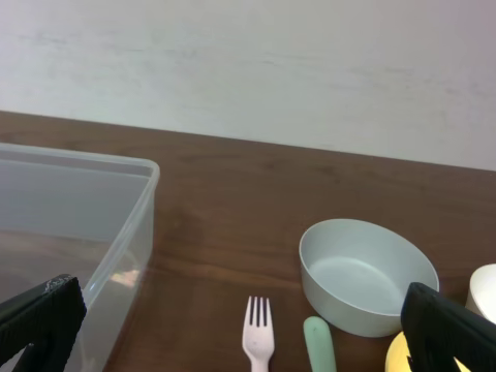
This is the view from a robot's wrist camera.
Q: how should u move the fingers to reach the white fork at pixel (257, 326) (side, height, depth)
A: Right: 1.6 cm, down: 15.7 cm and forward: 13.8 cm
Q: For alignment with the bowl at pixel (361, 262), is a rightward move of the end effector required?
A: Yes
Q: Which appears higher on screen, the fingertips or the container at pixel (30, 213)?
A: The container at pixel (30, 213)
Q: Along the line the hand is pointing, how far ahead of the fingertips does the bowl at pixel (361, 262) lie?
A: 22.0 cm
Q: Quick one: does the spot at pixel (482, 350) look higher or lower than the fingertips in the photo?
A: Lower
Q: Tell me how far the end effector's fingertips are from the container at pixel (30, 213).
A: 33.8 cm
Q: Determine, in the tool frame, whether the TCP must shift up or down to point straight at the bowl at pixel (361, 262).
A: Down
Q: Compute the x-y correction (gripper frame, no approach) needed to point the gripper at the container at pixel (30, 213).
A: Left: 22.1 cm and down: 10.3 cm
